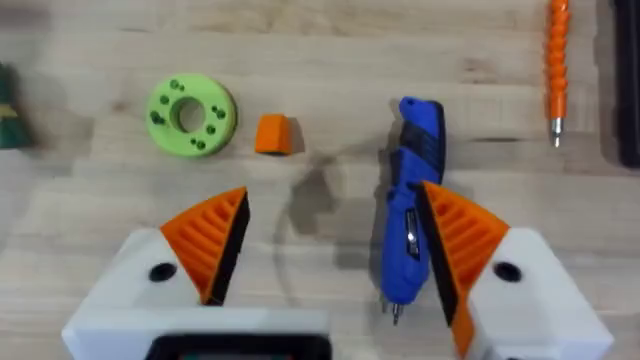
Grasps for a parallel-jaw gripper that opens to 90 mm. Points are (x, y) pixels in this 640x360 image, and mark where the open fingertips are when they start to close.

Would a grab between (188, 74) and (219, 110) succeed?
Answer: No

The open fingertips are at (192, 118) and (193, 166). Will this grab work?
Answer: Yes

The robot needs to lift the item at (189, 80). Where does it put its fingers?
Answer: [[196, 114], [212, 70]]

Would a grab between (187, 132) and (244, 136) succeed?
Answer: No

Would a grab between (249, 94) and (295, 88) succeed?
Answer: No

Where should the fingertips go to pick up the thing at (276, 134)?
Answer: [[248, 133], [296, 132]]

